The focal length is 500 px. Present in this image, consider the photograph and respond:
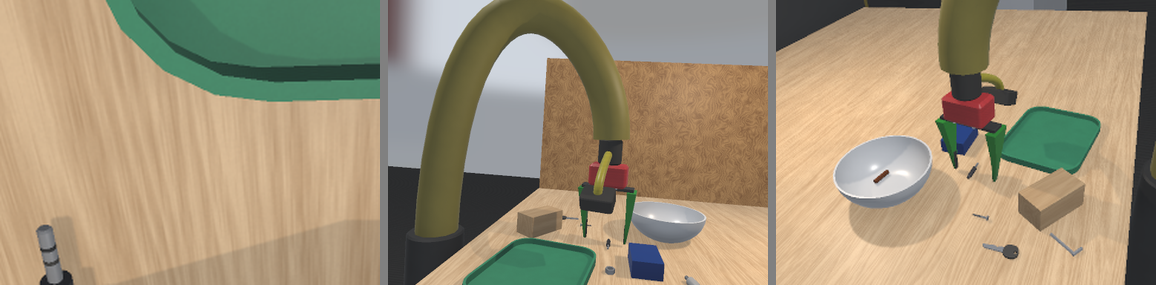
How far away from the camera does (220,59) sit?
0.093 meters

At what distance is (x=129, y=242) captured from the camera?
109mm

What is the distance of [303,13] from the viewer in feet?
0.302

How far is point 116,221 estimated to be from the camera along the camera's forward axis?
10.6 cm

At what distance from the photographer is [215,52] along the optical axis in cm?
9.2

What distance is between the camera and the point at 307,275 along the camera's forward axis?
121 mm

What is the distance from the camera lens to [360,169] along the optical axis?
0.111 m

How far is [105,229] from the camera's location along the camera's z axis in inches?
4.20
